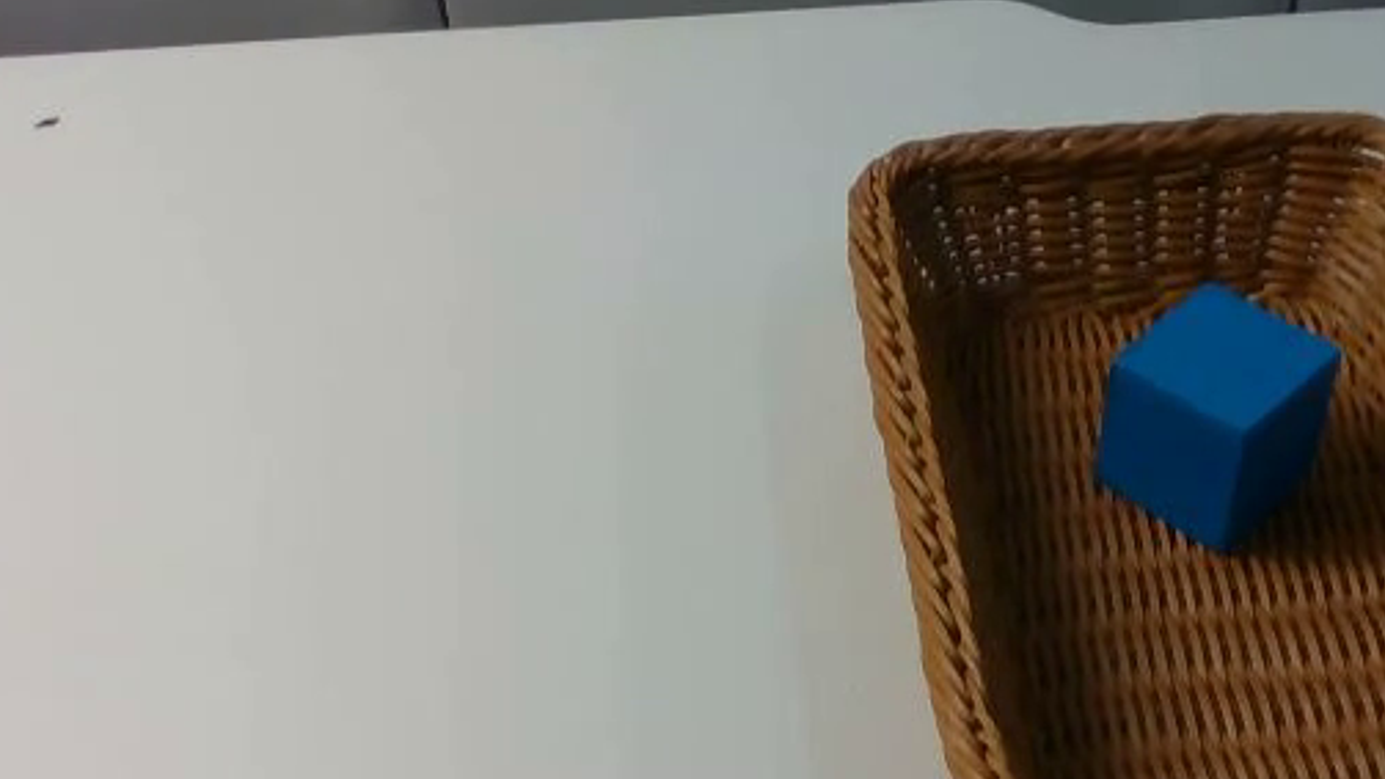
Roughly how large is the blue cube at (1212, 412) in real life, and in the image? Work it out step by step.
Real size: about 7.1 cm
Edges: (1159, 517), (1264, 311)
Size in pixels = sqrt((1264 - 1159)^2 + (517 - 311)^2) = 231 px
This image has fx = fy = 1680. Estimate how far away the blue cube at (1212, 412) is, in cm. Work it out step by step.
Depth = focal length * real size / size in pixels = 1680 * 7.1 / 231 = 51.6 cm
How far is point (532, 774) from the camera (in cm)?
49.2
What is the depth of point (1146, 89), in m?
0.727
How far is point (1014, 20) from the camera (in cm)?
76.6
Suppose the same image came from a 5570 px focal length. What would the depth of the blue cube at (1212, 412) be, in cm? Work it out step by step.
Depth = focal length * real size / size in pixels = 5570 * 7.1 / 231 = 171.2 cm
